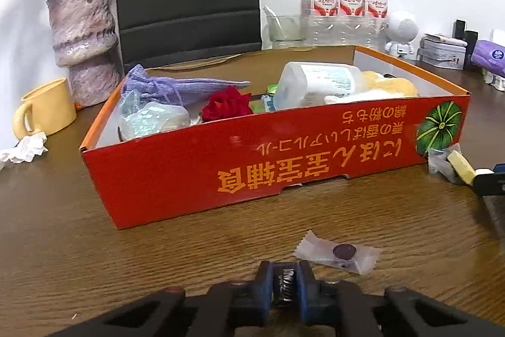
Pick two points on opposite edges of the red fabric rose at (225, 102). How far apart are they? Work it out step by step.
Real size ≈ 4.8 cm
Opposite edges: (203, 107), (250, 98)
Size in the image = √((250 - 203)² + (107 - 98)²) = 48 px
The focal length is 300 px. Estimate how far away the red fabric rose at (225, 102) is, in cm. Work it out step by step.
Depth = focal length · real size / size in the image = 300 · 4.8 / 48 = 30.0 cm
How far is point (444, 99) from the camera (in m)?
0.23
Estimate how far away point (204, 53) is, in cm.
47.7
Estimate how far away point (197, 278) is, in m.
0.17
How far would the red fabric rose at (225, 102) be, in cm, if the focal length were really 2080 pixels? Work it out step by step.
Depth = focal length · real size / size in the image = 2080 · 4.8 / 48 = 208.0 cm
